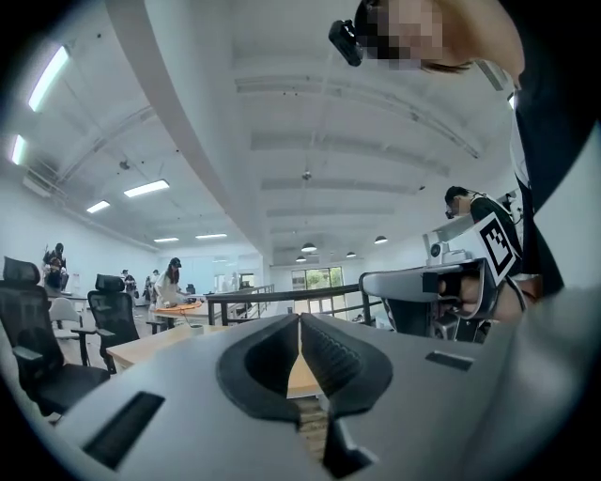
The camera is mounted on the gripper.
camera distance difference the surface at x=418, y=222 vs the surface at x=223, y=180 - 3.81 metres
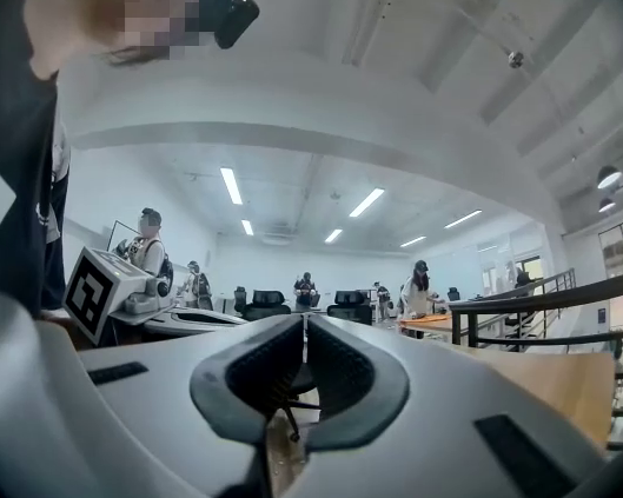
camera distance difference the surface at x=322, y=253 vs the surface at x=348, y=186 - 2.73 metres
